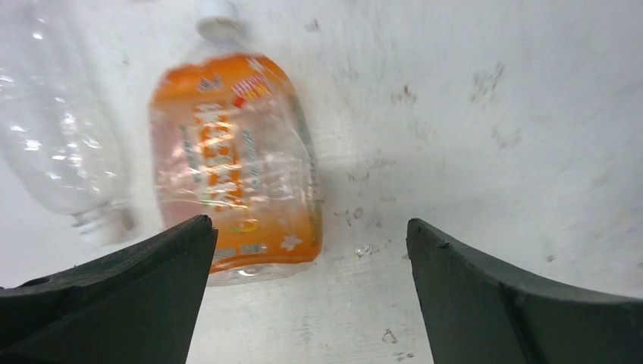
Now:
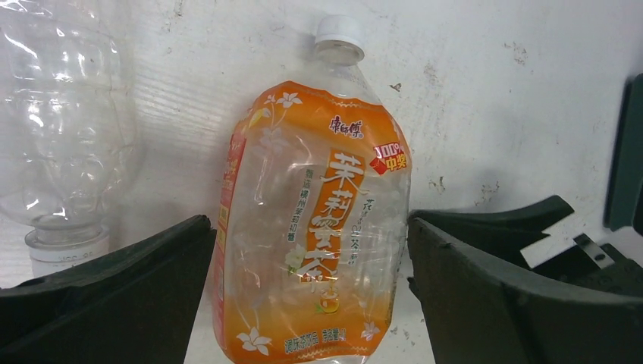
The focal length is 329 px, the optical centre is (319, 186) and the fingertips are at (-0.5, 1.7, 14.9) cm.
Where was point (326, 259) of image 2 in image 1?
[231, 190]
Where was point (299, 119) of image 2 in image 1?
[168, 94]
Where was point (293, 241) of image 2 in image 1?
[198, 182]
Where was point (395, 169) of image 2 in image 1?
[256, 99]
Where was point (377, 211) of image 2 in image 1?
[260, 138]
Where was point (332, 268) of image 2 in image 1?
[239, 196]
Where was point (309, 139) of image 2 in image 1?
[176, 104]
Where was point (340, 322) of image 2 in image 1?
[259, 238]
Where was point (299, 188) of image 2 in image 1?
[181, 141]
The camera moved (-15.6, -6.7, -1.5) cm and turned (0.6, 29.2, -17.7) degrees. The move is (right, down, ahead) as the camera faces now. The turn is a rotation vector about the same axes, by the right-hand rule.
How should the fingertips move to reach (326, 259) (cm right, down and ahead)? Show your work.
Match in image 1: (231, 190)
Lens distortion: small
Without the rotation = (231, 190) rotated by (-0.6, -29.2, 17.7) degrees = (7, 127)
Disparity in x = 7 - 326 = -319 px
Pixels from centre = 7 - 319 = -312 px
Depth = (focal length · move right - pixels from centre · move ahead) / disparity = (329 · (-15.6) - (-312) · (-1.5)) / (-319) = (-5132.4 - 468) / (-319) = -5600.4 / (-319) = 17.6 cm
Right of the camera = (x - centre x) · depth / focal length = (326 - 319) · 17.6 / 329 = 0.4 cm
Down from the camera = (y - centre y) · depth / focal length = (259 - 186) · 17.6 / 329 = 3.9 cm
From the fingertips = (right, down, depth) - fingertips = (0.4, 3.9, 17.6) - (-0.5, 1.7, 14.9) = (0.9, 2.2, 2.7) cm
Between the fingers? no
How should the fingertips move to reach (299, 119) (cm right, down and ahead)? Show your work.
Match in image 1: (168, 94)
Lens distortion: small
Without the rotation = (168, 94) rotated by (-0.6, -29.2, 17.7) degrees = (-60, -41)
Disparity in x = -60 - 299 = -359 px
Pixels from centre = -60 - 319 = -379 px
Depth = (focal length · move right - pixels from centre · move ahead) / disparity = (329 · (-15.6) - (-379) · (-1.5)) / (-359) = (-5132.4 - 568.5) / (-359) = -5700.9 / (-359) = 15.9 cm
Right of the camera = (x - centre x) · depth / focal length = (299 - 319) · 15.9 / 329 = -1.0 cm
Down from the camera = (y - centre y) · depth / focal length = (119 - 186) · 15.9 / 329 = -3.2 cm
From the fingertips = (right, down, depth) - fingertips = (-1.0, -3.2, 15.9) - (-0.5, 1.7, 14.9) = (-0.5, -4.9, 1.0) cm
Between the fingers? no
